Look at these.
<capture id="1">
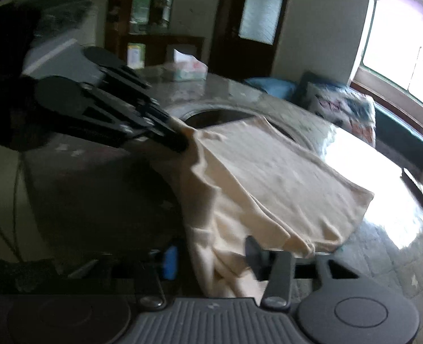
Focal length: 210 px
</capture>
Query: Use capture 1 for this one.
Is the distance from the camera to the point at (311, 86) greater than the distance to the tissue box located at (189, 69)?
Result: yes
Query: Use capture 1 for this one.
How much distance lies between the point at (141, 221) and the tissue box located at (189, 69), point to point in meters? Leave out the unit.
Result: 0.571
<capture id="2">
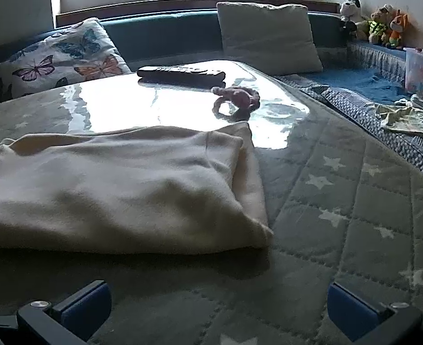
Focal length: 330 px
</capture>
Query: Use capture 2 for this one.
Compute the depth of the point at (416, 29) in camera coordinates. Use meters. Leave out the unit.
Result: 1.662
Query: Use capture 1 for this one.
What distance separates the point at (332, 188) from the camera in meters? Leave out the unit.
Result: 0.291
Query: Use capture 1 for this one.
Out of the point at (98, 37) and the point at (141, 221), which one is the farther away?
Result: point at (98, 37)
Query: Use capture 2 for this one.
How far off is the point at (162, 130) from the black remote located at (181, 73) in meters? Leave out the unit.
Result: 0.277
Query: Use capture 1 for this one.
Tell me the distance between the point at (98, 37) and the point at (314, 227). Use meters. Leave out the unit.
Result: 5.103
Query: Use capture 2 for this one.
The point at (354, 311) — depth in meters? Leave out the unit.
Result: 0.099
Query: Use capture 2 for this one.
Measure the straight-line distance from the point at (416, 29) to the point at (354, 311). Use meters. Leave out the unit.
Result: 2.204
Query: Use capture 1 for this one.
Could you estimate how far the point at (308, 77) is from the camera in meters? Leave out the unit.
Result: 1.655
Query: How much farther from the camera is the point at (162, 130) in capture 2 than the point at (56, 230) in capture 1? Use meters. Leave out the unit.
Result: 0.140
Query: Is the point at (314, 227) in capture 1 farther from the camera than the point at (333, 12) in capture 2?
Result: no
